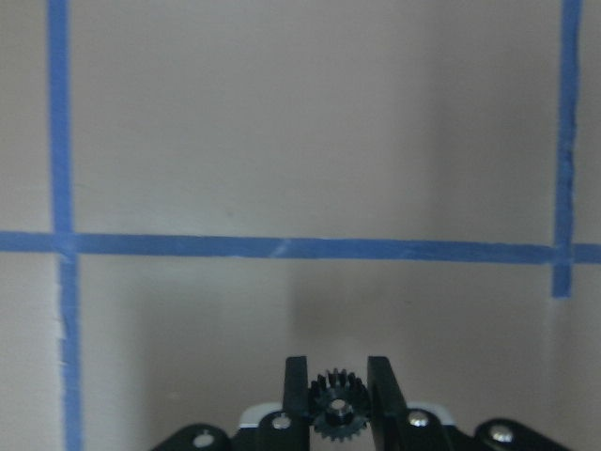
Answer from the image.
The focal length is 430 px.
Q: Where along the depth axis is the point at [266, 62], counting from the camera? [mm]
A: approx. 214 mm
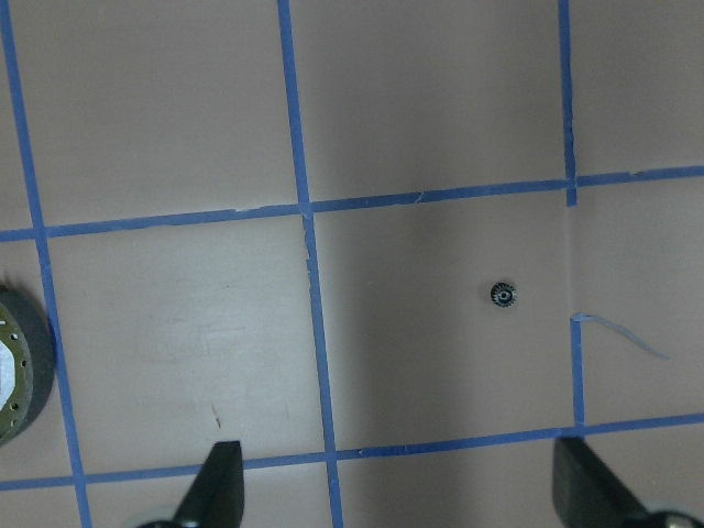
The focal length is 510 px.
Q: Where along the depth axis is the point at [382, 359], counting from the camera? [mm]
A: approx. 417 mm
